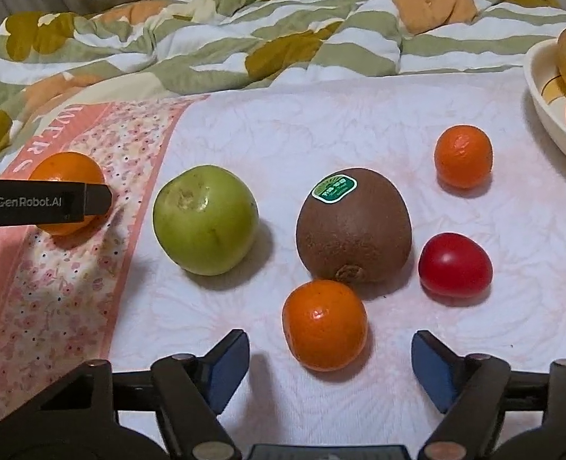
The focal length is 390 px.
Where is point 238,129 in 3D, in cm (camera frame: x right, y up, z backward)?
(-3.3, 7.3, -28.2)

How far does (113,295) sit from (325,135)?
16.9 cm

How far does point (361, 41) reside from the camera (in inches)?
24.17

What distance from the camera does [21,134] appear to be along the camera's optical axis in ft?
2.348

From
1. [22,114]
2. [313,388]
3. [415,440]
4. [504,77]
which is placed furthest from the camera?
[22,114]

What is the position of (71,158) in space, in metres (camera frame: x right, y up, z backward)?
(-0.144, 0.049, -0.238)

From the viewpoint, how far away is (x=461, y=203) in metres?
0.208

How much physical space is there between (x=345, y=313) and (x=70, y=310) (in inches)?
6.63

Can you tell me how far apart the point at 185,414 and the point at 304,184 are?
0.181 meters

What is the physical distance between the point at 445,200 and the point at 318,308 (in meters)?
0.110

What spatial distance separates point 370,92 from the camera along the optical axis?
0.285 metres

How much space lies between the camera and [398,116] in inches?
10.26

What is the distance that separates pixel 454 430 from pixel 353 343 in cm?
9.2

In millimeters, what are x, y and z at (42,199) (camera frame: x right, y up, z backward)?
(-109, 14, -155)

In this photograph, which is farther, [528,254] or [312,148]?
[312,148]

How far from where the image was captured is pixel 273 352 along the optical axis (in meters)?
0.177

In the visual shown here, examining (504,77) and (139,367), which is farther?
(504,77)

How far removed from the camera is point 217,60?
0.716 metres

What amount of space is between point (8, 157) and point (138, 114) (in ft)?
1.941

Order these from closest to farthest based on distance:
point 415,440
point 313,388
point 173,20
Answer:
point 415,440, point 313,388, point 173,20

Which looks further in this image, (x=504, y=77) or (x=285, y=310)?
(x=504, y=77)

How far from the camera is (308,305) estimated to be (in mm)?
153

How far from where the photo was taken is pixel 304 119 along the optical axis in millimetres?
275
